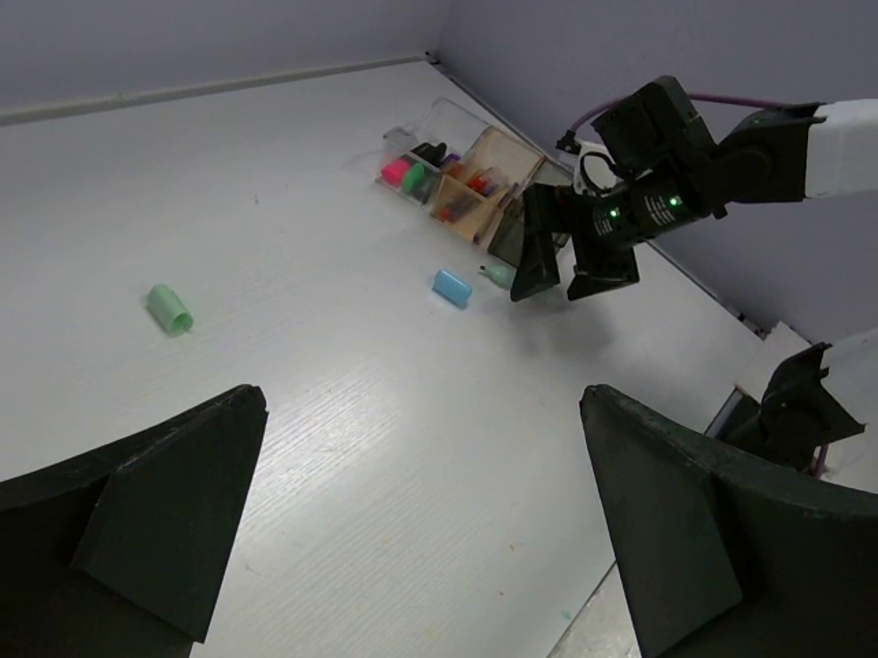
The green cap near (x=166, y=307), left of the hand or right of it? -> In the photo, the green cap near (x=166, y=307) is found to the left of the gripper.
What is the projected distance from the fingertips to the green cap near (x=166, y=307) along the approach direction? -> Depth-wise, along the approach, the green cap near (x=166, y=307) lies in front of the fingers by 21.6 cm.
